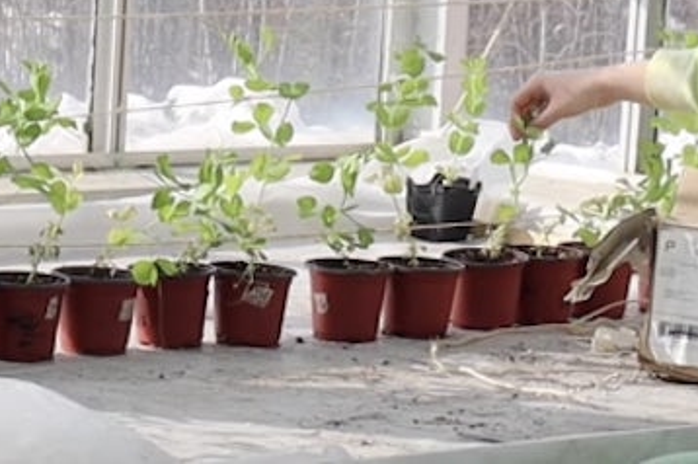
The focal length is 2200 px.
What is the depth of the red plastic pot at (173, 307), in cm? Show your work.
Endpoints: (188, 265), (188, 349)
True span ≈ 15.3 cm
Span in pixels = 349 - 265 = 84 px
Distance from the camera = focal length × true span / span in pixels = 2200 × 15.3 / 84 = 400.7 cm
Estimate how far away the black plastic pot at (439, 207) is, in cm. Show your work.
Endpoints: (405, 200), (478, 200)
True span ≈ 17.7 cm
Span in pixels = 478 - 405 = 73 px
Distance from the camera = focal length × true span / span in pixels = 2200 × 17.7 / 73 = 533.4 cm
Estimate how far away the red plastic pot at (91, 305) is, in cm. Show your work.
Endpoints: (97, 264), (97, 356)
True span ≈ 16.3 cm
Span in pixels = 356 - 264 = 92 px
Distance from the camera = focal length × true span / span in pixels = 2200 × 16.3 / 92 = 389.8 cm
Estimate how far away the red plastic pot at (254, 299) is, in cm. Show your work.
Endpoints: (257, 262), (257, 348)
True span ≈ 15.8 cm
Span in pixels = 348 - 262 = 86 px
Distance from the camera = focal length × true span / span in pixels = 2200 × 15.8 / 86 = 404.2 cm
